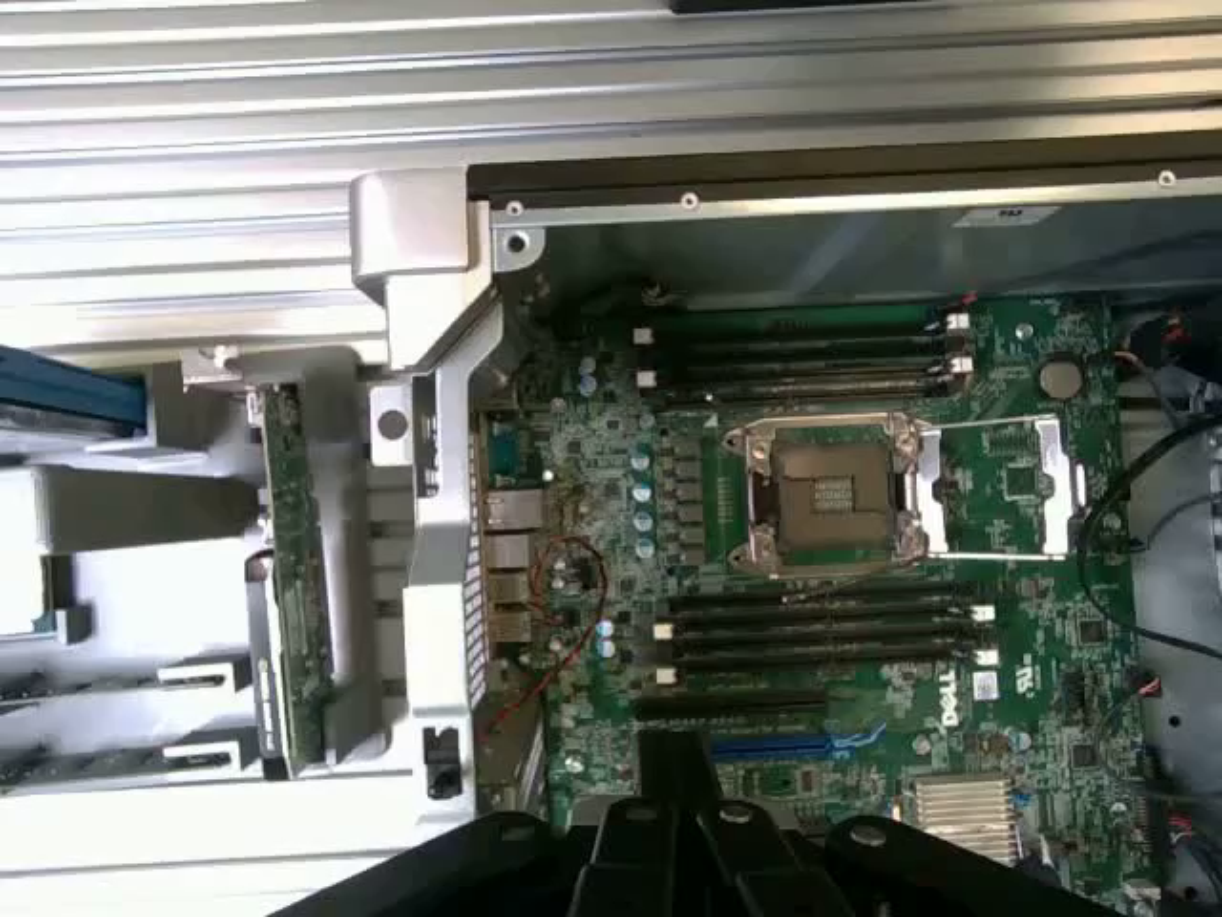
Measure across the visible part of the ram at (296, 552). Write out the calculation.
True size ≈ 16.1 cm
Endpoints: (285, 384), (311, 760)
Size in pixels = √((311 - 285)² + (760 - 384)²) = 377 px
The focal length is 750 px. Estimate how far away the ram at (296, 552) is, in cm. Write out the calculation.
Distance = focal length × true size / size in pixels = 750 × 16.1 / 377 = 32.0 cm
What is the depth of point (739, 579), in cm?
36.0
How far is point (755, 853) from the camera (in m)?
0.096
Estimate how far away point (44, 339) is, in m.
0.384
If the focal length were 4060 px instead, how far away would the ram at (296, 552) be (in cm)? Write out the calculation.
Distance = focal length × true size / size in pixels = 4060 × 16.1 / 377 = 173.4 cm
